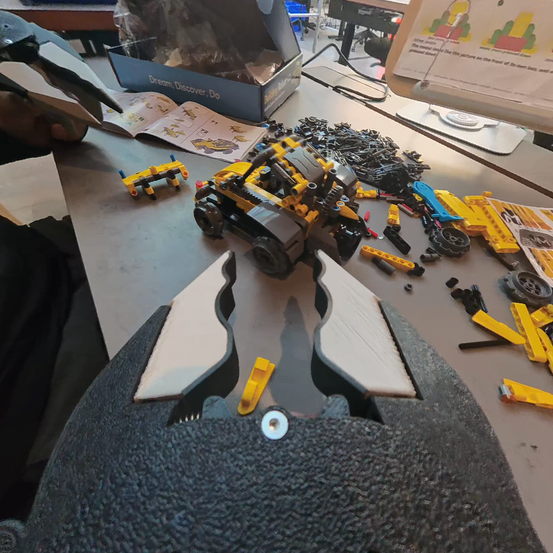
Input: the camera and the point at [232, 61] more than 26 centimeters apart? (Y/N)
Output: Y.
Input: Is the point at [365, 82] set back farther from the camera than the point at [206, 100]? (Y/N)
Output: Y.
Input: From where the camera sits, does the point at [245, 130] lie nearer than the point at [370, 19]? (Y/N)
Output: Y.
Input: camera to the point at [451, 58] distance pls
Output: 36.4 centimeters.
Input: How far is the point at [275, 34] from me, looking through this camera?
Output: 38.9 centimeters.
